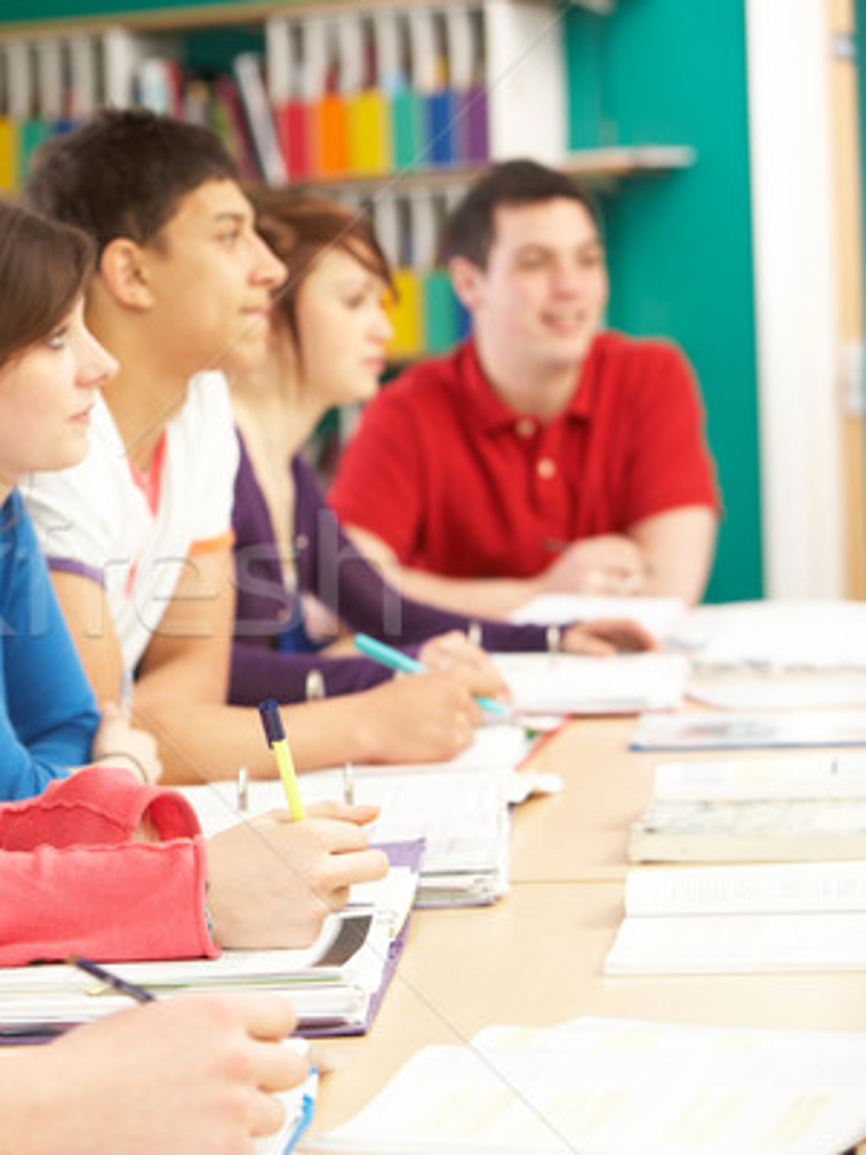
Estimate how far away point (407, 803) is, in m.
3.167
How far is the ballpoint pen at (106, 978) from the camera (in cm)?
228.0
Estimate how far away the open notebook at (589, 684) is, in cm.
376.1
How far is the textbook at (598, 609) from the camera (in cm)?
423.0
